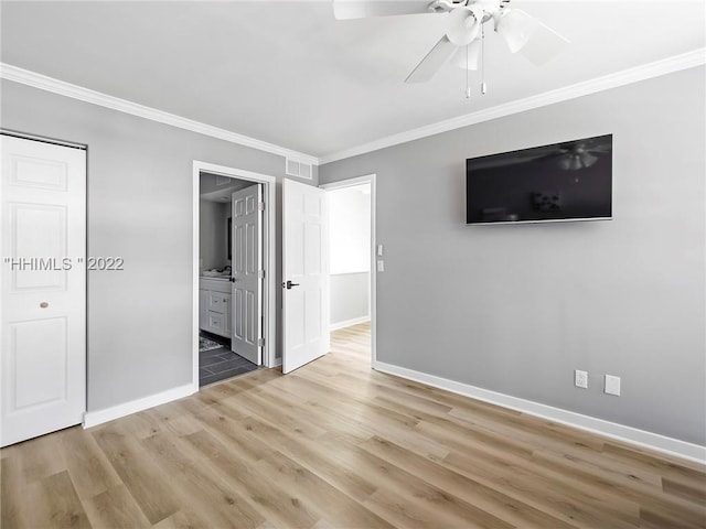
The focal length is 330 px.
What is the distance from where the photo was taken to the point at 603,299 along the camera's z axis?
244 cm

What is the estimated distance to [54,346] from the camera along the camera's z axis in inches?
96.0

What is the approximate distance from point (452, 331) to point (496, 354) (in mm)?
431

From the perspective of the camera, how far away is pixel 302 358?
3.85 metres

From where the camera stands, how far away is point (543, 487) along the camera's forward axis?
187 centimetres

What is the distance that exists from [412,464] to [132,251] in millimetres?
2677

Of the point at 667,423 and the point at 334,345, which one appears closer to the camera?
the point at 667,423

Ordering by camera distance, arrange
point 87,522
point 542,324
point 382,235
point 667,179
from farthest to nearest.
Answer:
point 382,235, point 542,324, point 667,179, point 87,522

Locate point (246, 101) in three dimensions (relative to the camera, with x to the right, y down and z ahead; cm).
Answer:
(-88, -134, 273)

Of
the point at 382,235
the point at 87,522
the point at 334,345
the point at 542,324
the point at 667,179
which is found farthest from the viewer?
the point at 334,345

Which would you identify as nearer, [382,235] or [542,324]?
[542,324]

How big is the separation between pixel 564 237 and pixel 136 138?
11.7 ft

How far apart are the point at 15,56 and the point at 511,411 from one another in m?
4.33

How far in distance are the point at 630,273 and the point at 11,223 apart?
4288mm

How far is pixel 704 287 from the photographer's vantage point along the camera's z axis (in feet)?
6.91

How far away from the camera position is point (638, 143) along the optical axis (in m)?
2.30

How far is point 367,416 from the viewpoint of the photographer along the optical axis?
2.71m

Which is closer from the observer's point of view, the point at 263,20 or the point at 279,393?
the point at 263,20

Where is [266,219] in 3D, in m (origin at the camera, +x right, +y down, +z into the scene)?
(-1.01, -0.52, 3.86)

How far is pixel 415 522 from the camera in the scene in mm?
1626

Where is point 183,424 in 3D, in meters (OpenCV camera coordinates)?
(-1.31, 1.24, 2.57)

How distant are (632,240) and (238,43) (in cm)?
290

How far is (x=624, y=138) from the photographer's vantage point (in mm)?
2352
